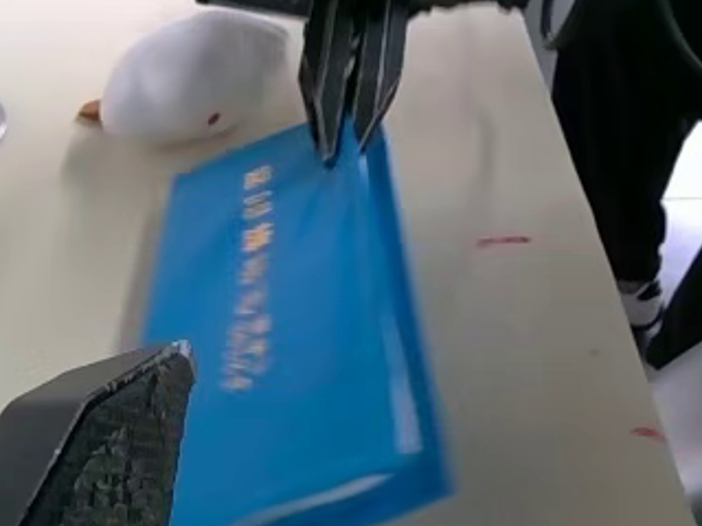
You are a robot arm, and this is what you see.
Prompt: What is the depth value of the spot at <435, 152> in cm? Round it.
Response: 38

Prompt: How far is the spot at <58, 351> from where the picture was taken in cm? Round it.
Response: 29

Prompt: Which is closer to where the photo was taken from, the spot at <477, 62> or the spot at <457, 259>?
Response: spot at <457, 259>

